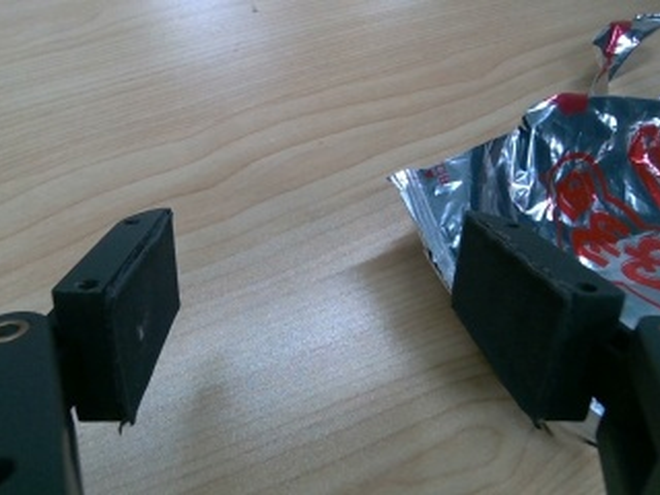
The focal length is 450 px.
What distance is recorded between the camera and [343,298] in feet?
0.465

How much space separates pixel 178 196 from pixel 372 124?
83mm

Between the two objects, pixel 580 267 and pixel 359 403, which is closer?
pixel 580 267

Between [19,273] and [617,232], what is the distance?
0.194 meters

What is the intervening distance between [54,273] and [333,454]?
10.2 cm

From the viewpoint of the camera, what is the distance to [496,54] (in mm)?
214

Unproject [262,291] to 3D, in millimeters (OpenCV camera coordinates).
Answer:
(-21, 14, 140)

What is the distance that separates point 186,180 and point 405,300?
0.088m

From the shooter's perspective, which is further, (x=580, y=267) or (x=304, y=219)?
(x=304, y=219)

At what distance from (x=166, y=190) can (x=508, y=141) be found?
4.51 inches

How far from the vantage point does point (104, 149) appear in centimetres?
16.4

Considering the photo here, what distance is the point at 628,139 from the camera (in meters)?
0.158

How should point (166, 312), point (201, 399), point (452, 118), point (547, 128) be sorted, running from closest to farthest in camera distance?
point (166, 312)
point (201, 399)
point (547, 128)
point (452, 118)

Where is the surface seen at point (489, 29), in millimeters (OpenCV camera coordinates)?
(77, -106, 224)

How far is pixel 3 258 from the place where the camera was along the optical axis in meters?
0.136

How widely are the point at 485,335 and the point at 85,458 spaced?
10.4 centimetres

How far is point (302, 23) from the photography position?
0.216 m

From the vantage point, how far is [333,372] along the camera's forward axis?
12.9cm

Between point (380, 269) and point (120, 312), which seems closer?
point (120, 312)

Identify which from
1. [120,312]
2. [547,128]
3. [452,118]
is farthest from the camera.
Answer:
[452,118]

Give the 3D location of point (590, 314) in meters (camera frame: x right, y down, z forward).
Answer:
(0.041, 0.011, 0.075)

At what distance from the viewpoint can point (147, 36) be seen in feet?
0.662

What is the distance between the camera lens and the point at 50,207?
0.148 metres
